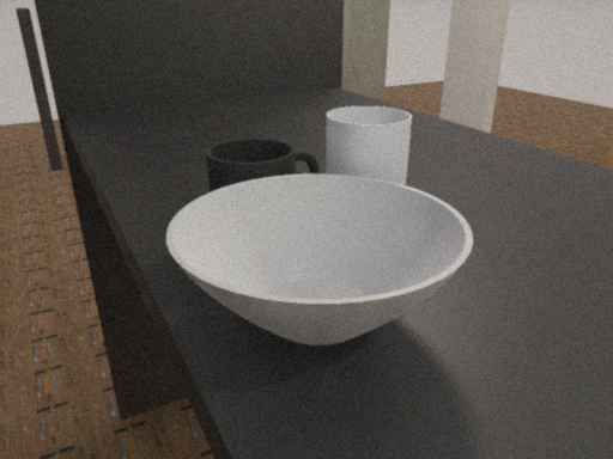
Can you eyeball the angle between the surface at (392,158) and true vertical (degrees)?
0

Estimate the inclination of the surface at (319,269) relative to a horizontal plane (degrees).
44

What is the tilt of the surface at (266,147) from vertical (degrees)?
0

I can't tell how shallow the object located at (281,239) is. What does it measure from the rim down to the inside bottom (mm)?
70

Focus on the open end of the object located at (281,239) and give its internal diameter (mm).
197

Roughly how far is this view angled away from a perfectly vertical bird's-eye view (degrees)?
65

